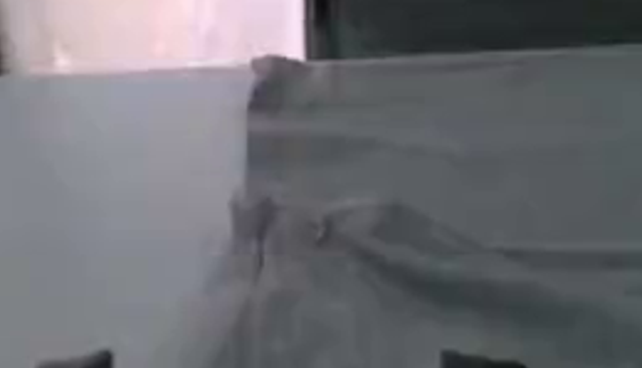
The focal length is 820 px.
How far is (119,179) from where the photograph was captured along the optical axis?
0.37 m

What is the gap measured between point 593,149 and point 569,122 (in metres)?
0.03

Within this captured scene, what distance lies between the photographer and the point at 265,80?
1.525 feet

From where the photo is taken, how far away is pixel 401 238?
0.32 meters

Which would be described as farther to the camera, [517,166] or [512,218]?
[517,166]

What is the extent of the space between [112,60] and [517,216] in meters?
1.48

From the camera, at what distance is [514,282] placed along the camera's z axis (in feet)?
0.95

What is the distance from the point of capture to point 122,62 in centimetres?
169.2

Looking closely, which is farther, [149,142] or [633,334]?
[149,142]

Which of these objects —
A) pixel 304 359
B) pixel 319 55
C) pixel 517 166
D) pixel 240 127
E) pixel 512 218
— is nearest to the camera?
pixel 304 359

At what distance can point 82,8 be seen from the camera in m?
1.64

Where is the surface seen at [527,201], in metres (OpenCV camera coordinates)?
(0.082, 0.007, 0.343)

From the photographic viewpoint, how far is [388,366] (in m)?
0.25

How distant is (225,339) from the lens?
0.866 ft

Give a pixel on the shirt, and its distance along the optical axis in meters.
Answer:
[623,272], 0.297 meters

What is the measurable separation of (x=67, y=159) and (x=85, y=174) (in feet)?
0.07

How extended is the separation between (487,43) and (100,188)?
115.9 centimetres

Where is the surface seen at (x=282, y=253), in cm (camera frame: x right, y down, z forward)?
(-1.6, 2.6, 31.1)
